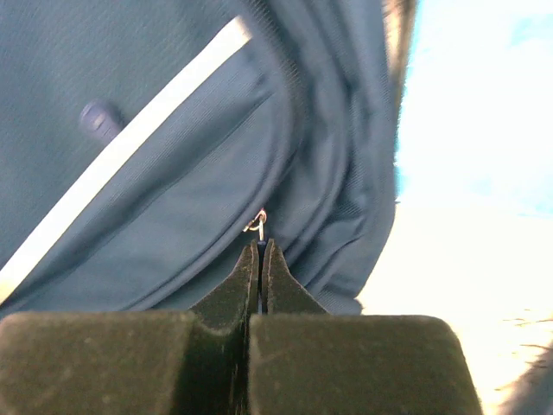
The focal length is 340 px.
the depth at the surface at [41, 74]?
(A) 10.7 centimeters
(B) 15.6 centimeters
B
Which sits closer to the camera, the surface at [378, 154] or the surface at [486, 210], in this frame?
(A) the surface at [378, 154]
(B) the surface at [486, 210]
A
Which is the more faraway one, the surface at [434, 191] or the surface at [341, 41]?
(A) the surface at [434, 191]
(B) the surface at [341, 41]
A
Let me know the depth of the surface at [423, 74].
(A) 8.6 centimeters
(B) 18.7 centimeters
B
